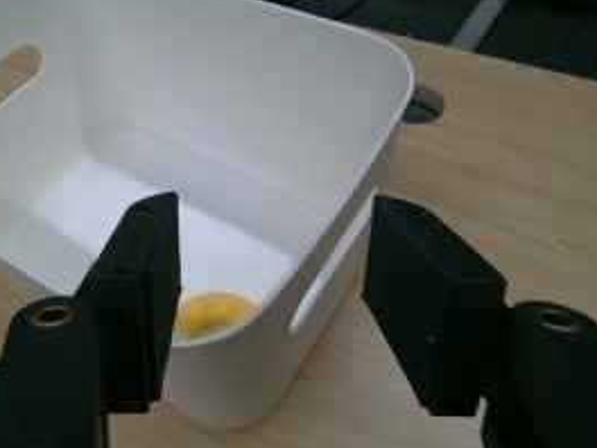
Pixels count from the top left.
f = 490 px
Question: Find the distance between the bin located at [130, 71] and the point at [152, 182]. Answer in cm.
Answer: Approximately 8.6 cm

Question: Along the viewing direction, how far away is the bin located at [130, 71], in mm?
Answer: Approximately 357 mm

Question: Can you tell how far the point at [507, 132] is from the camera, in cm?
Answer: Approximately 40.7 cm

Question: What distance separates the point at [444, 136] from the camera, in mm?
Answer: Approximately 405 mm

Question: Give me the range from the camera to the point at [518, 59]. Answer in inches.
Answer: Approximately 56.3 in

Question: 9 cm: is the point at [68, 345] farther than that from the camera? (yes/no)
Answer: No

